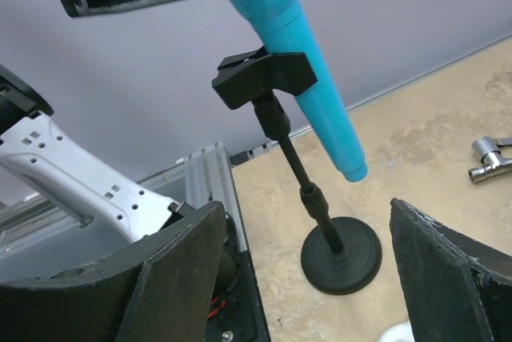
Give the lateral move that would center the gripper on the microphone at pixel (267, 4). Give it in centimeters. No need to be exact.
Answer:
2cm left.
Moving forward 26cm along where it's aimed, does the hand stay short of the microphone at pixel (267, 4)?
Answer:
Nope.
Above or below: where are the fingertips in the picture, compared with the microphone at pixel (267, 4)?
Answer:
Below.
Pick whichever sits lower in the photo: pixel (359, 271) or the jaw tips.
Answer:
Pixel (359, 271).
